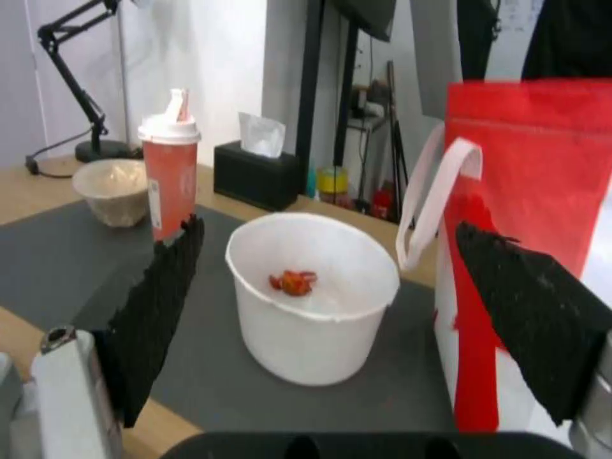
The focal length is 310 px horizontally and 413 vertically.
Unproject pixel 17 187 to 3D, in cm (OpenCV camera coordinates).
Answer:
(-66.0, -7.1, 69.9)

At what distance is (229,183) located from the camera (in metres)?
0.81

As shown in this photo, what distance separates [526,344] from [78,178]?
2.369 feet

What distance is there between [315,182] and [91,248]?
0.79 m

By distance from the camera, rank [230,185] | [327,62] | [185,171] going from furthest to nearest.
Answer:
[327,62]
[230,185]
[185,171]

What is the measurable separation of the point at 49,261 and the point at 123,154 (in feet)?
1.59

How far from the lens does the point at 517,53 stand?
2.25m

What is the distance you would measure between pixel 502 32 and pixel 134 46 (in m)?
2.40

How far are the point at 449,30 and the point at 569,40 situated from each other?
0.79 metres

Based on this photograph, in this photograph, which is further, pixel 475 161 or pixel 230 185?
pixel 230 185

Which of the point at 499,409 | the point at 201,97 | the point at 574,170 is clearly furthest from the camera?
the point at 201,97

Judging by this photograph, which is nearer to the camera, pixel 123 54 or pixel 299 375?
pixel 299 375

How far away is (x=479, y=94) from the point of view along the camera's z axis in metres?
0.26

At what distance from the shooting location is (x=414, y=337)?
1.572ft

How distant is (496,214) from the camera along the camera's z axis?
248mm

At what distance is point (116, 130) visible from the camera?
3.569ft

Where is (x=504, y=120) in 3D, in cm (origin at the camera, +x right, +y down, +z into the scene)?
(15.3, -6.3, 23.8)

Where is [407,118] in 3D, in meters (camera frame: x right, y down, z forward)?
(0.932, -0.764, 2.865)

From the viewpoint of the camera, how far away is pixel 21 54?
1.09 meters

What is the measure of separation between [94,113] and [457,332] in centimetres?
103.2

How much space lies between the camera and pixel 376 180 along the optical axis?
9.566 feet

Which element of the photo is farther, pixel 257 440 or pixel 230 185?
pixel 230 185

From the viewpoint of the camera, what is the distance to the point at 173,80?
3.272 ft
